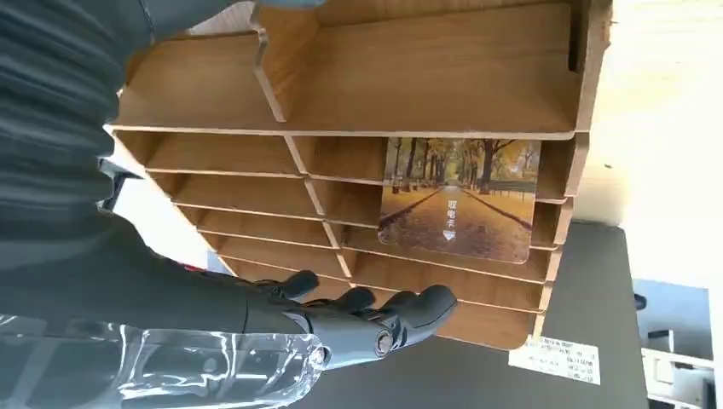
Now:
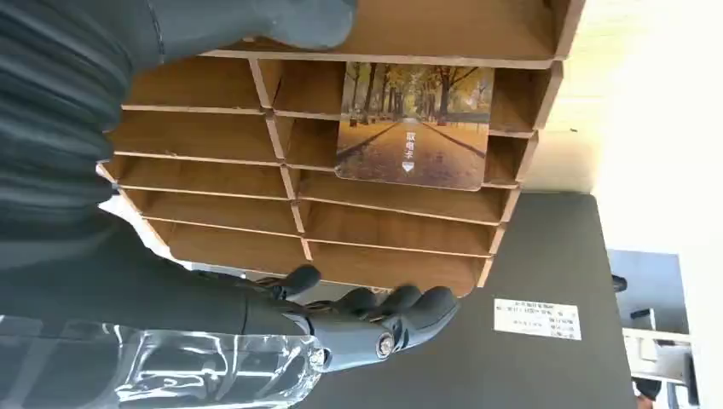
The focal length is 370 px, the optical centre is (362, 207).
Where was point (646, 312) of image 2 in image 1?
[665, 333]
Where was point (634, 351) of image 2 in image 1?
[650, 372]
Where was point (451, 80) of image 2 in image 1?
[494, 147]
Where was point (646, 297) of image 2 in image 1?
[666, 318]
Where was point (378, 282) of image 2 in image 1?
hidden
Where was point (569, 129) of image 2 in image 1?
[603, 166]
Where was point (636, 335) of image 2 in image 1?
[652, 356]
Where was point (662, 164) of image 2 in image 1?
[700, 206]
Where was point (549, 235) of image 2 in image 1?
[573, 269]
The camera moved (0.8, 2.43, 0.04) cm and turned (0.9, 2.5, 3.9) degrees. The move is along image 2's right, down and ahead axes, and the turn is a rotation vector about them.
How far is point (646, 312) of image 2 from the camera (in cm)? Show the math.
In image 1: (665, 333)
Lens distortion: small
With the camera's turn undone = (665, 333) rotated by (-0.9, -2.5, -3.9) degrees = (648, 315)
Disparity in y = 315 - 312 = 3 px, too small to triangulate
Depth by eye ≈ 244.9 cm
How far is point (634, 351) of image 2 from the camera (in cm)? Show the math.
In image 1: (650, 372)
Lens distortion: small
With the camera's turn undone = (650, 372) rotated by (-0.9, -2.5, -3.9) degrees = (637, 354)
Disparity in x = 637 - 634 = 3 px, too small to triangulate
Depth by eye ≈ 265.3 cm
